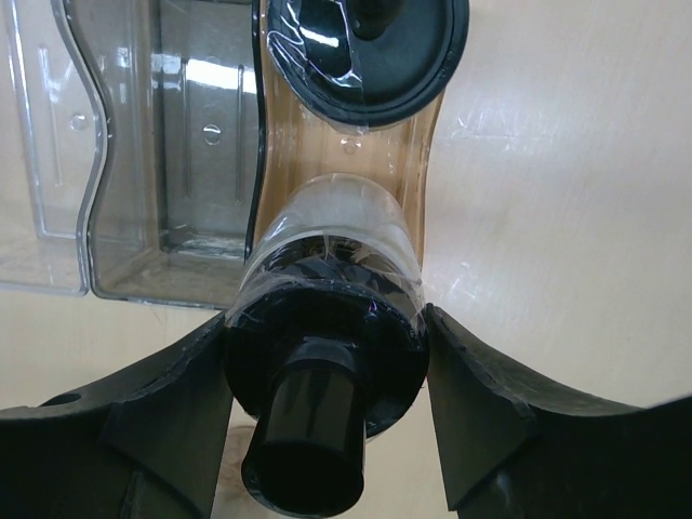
[request] How much distance separates the camera from pixel x=344, y=284? Answer in a sentence.
[reply] Measured from the camera, pixel x=344, y=284 is 104 mm away.
[request] What's the distance to pixel x=238, y=231 from the camera position? Answer in a sentence.
[reply] The camera is separated from pixel x=238, y=231 by 264 mm.
[request] How far does pixel x=539, y=49 sit from pixel x=603, y=191? Answer in a sentence.
[reply] The direct distance between pixel x=603, y=191 and pixel x=539, y=49 works out to 90 mm.
[request] How far off is pixel x=17, y=374 from whoever took this picture? Answer in a sentence.
[reply] The distance from the camera to pixel x=17, y=374 comes out to 302 mm.
